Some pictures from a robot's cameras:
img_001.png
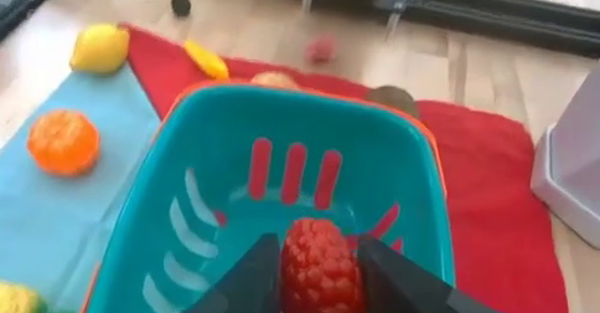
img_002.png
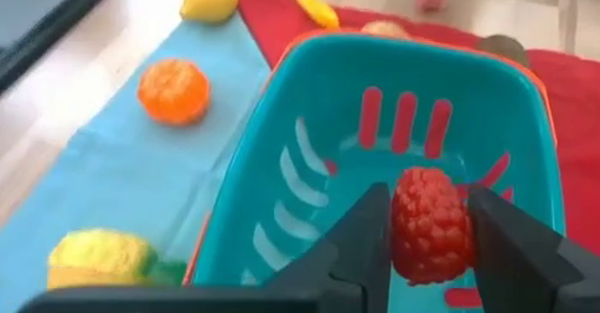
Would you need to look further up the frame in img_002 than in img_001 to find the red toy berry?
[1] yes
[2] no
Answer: 1
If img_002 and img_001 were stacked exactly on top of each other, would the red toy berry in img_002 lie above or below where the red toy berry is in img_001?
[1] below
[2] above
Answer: 2
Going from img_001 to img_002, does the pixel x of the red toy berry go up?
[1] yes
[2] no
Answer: 1
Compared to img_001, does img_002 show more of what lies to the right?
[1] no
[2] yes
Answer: 1
